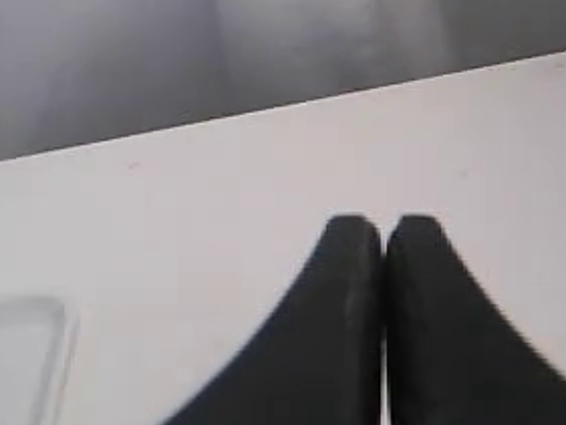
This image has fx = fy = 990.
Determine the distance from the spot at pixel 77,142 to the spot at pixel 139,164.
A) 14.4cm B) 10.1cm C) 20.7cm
C) 20.7cm
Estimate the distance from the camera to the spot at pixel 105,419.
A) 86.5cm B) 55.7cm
B) 55.7cm
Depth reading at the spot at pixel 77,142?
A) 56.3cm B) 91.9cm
B) 91.9cm
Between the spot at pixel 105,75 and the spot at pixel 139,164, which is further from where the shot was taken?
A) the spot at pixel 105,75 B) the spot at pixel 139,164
A) the spot at pixel 105,75
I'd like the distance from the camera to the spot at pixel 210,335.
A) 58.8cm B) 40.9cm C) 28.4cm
A) 58.8cm
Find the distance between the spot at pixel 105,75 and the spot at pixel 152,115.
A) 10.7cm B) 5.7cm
B) 5.7cm
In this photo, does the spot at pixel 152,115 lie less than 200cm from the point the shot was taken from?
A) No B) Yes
B) Yes
